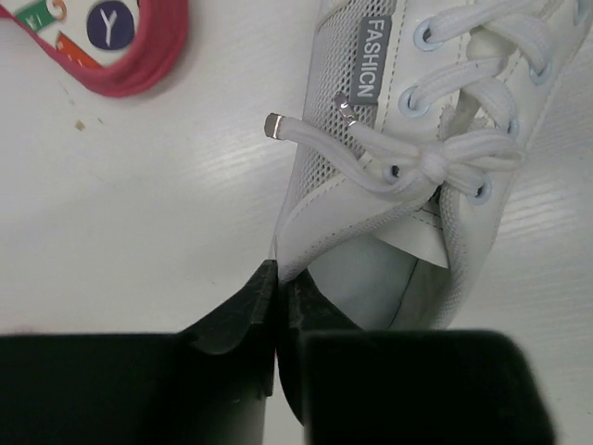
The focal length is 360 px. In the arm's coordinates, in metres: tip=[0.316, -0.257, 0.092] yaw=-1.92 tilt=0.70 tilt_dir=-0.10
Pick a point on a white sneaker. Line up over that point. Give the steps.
White sneaker: pixel (408, 167)
Where the gripper would land: (315, 228)
Error right in the image ≈ 0.044 m
Error up in the image ≈ 0.042 m
Image right, in the arm's axes = (cos(yaw), sin(yaw)) = (cos(-1.92), sin(-1.92)) = (-0.342, -0.940)
Image up, in the arm's axes = (-sin(yaw), cos(yaw)) = (0.940, -0.342)
Move = error right × image right + error up × image up = 0.044 × (-0.342, -0.940) + 0.042 × (0.940, -0.342) = (0.024, -0.056) m
Goal = tip + move = (0.316, -0.257) + (0.024, -0.056) = (0.340, -0.313) m
Distance to move = √(0.024² + (-0.056)²) = 0.061 m
Lined up before the move (within 0.02 m)? 0.061 ≥ 0.02, so no
